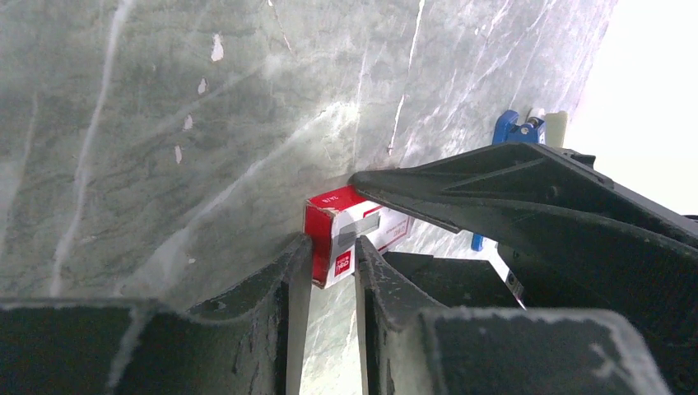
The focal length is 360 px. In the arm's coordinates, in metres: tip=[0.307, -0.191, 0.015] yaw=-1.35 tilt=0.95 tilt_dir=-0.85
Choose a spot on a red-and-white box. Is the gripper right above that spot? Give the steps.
Red-and-white box: at (345, 217)
Where the gripper would land: (333, 241)
Gap right in the image ~ 0.004 m
Gap up in the image ~ 0.011 m
Image right, in the arm's axes = (cos(yaw), sin(yaw)) = (cos(-1.35), sin(-1.35)) = (0.219, -0.976)
Image up, in the arm's axes = (-sin(yaw), cos(yaw)) = (0.976, 0.219)
Move = gap right * image right + gap up * image up = 0.004 * (0.219, -0.976) + 0.011 * (0.976, 0.219) = (0.012, -0.001) m
Goal = tip + move = (0.307, -0.191) + (0.012, -0.001) = (0.319, -0.192) m
Length of the move = sqrt(0.012**2 + (-0.001)**2) = 0.012 m
Lined up (within 0.02 m)? 0.012 < 0.02, so yes
